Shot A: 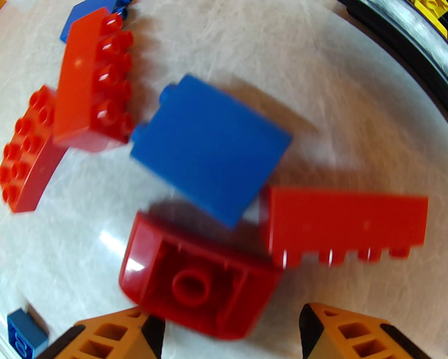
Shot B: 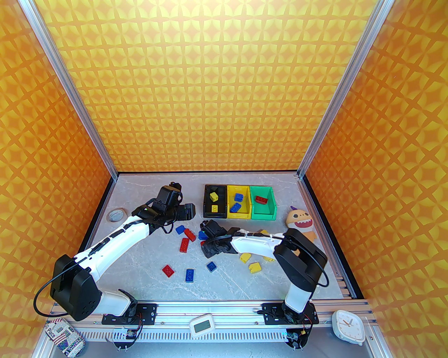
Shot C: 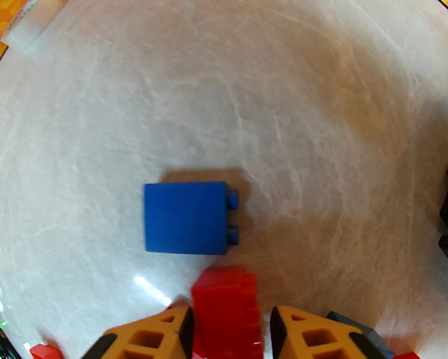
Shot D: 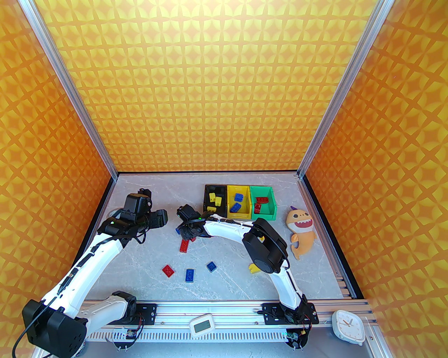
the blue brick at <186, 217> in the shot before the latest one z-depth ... 101 millimeters.
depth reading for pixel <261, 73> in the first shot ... 95 millimeters.
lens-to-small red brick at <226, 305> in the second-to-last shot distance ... 82 millimeters.
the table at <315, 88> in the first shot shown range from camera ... 94 millimeters.
